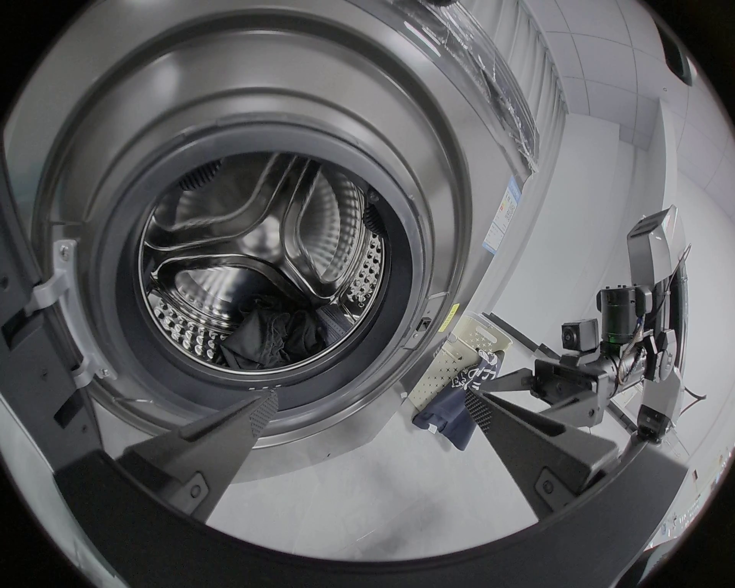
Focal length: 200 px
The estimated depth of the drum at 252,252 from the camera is 14 in.
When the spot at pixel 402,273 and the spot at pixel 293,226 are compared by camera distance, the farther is the spot at pixel 293,226.
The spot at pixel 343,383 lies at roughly 11 in from the camera.
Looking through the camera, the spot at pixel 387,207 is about 6 in away.
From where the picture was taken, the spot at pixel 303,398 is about 10 in away.
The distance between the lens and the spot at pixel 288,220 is 15 in.
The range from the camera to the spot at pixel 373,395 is 12 in.
